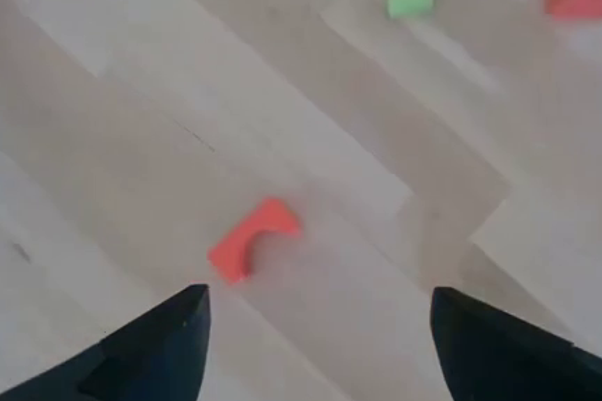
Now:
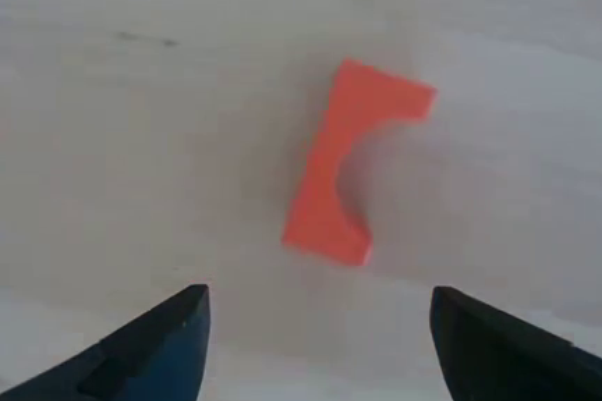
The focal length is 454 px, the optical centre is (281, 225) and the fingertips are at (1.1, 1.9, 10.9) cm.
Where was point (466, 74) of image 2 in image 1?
[323, 226]
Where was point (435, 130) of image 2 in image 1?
[300, 243]
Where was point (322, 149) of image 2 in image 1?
[243, 224]
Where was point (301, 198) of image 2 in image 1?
[224, 240]
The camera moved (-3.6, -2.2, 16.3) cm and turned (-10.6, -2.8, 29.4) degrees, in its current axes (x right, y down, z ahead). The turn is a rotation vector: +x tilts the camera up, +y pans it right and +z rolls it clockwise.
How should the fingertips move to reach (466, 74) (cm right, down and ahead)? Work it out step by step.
Same point in image 1: (323, 226)
Lens distortion: small
Corrected for the turn = (323, 226) rotated by (10.6, 2.8, -29.4) degrees = (319, 117)
Disparity in x = 319 - 466 = -147 px
Pixels from centre = 319 - 281 = 38 px
Depth = (focal length * move right - pixels from centre * move ahead) / disparity = (454 * (-3.6) - 38 * 16.3) / (-147) = (-1634.4 - 619.4) / (-147) = -2253.8 / (-147) = 15.3 cm
Right of the camera = (x - centre x) * depth / focal length = (466 - 281) * 15.3 / 454 = 6.2 cm
Down from the camera = (y - centre y) * depth / focal length = (74 - 225) * 15.3 / 454 = -5.1 cm
Offset = (right, down, depth) - fingertips = (6.2, -5.1, 15.3) - (1.1, 1.9, 10.9) = (5.1, -7.0, 4.4) cm
Between the fingers? no
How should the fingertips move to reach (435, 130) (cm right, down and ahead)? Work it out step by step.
Same point in image 1: (300, 243)
Lens distortion: small
Corrected for the turn = (300, 243) rotated by (10.6, 2.8, -29.4) degrees = (307, 145)
Disparity in x = 307 - 435 = -128 px
Pixels from centre = 307 - 281 = 26 px
Depth = (focal length * move right - pixels from centre * move ahead) / disparity = (454 * (-3.6) - 26 * 16.3) / (-128) = (-1634.4 - 423.8) / (-128) = -2058.2 / (-128) = 16.1 cm
Right of the camera = (x - centre x) * depth / focal length = (435 - 281) * 16.1 / 454 = 5.5 cm
Down from the camera = (y - centre y) * depth / focal length = (130 - 225) * 16.1 / 454 = -3.4 cm
Offset = (right, down, depth) - fingertips = (5.5, -3.4, 16.1) - (1.1, 1.9, 10.9) = (4.4, -5.3, 5.2) cm
Between the fingers? no
